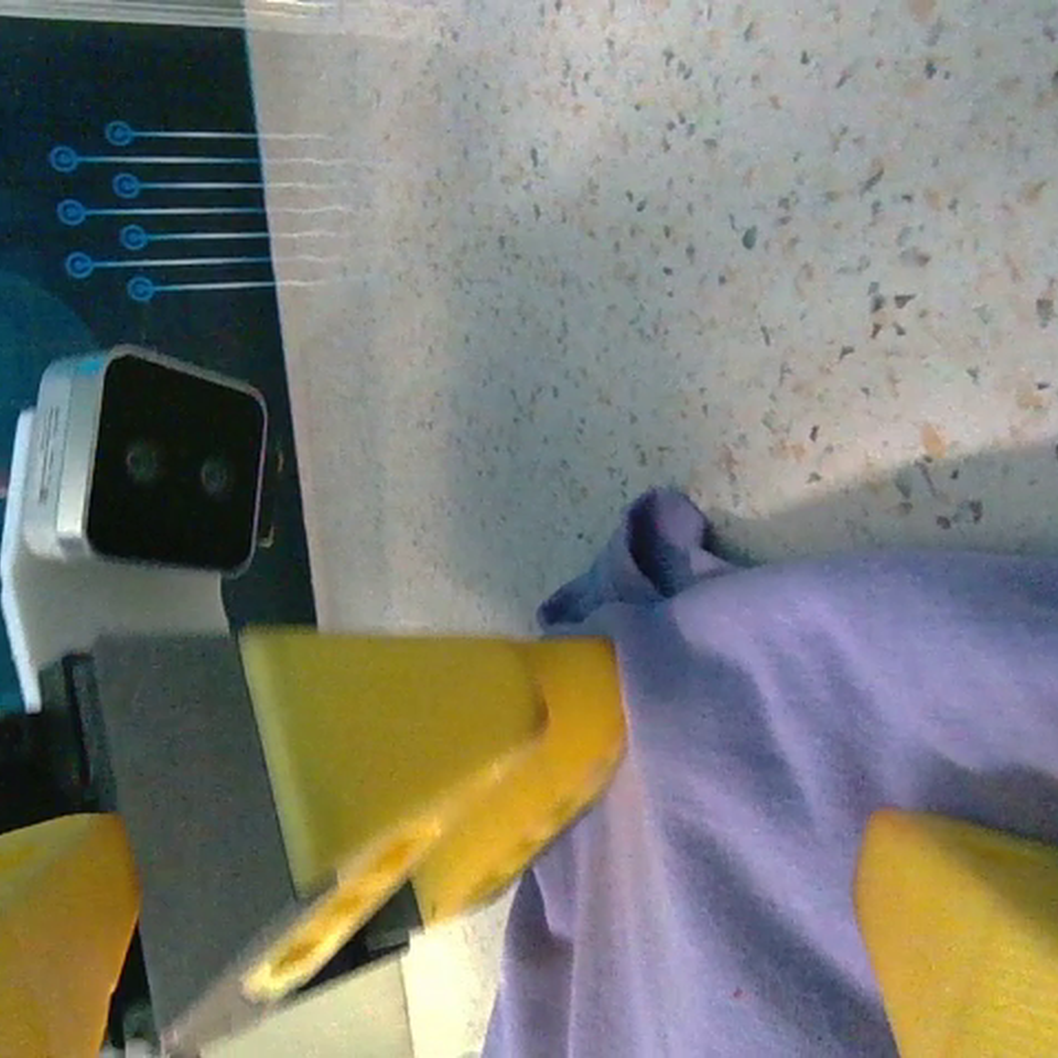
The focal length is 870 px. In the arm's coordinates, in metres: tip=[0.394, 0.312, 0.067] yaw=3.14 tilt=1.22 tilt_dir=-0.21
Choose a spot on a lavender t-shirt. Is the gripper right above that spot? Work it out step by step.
Lavender t-shirt: at (832, 706)
Spot straight below the gripper: (837, 774)
Gap right in the image: about -0.003 m
Gap up in the image: about 0.008 m
Image right, in the arm's axes = (cos(yaw), sin(yaw)) = (cos(3.14), sin(3.14)) = (-1.000, 0.002)
Image up, in the arm's axes = (-sin(yaw), cos(yaw)) = (-0.002, -1.000)
Move = gap right * image right + gap up * image up = -0.003 * (-1.000, 0.002) + 0.008 * (-0.002, -1.000) = (0.003, -0.008) m
Target = tip + move = (0.394, 0.312) + (0.003, -0.008) = (0.397, 0.304) m
Length of the move = sqrt(0.003^2 + (-0.008)^2) = 0.009 m
Lined up (within 0.02 m)? 0.009 < 0.02, so yes
